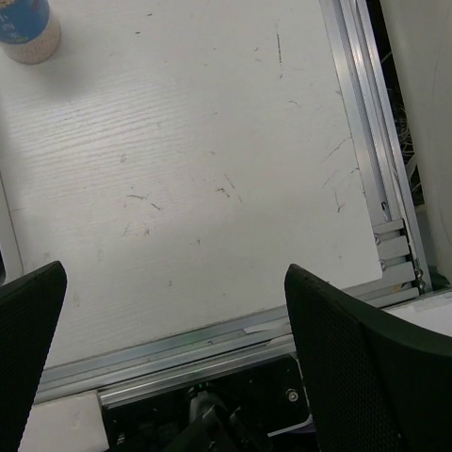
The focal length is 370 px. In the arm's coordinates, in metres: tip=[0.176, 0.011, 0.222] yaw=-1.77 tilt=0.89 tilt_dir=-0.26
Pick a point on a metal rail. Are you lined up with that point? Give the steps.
Metal rail: at (359, 141)
Where the gripper would land, going straight down: (166, 248)
Error right in the image ≈ 0.206 m
Error up in the image ≈ 0.116 m
Image right, in the arm's axes = (cos(yaw), sin(yaw)) = (cos(-1.77), sin(-1.77)) = (-0.198, -0.980)
Image up, in the arm's axes = (-sin(yaw), cos(yaw)) = (0.980, -0.198)
Move = error right · image right + error up · image up = 0.206 · (-0.198, -0.980) + 0.116 · (0.980, -0.198) = (0.073, -0.225) m
Goal = tip + move = (0.176, 0.011) + (0.073, -0.225) = (0.249, -0.214) m
Distance to move = √(0.073² + (-0.225)²) = 0.237 m
Lined up (within 0.02 m)? 0.237 ≥ 0.02, so no
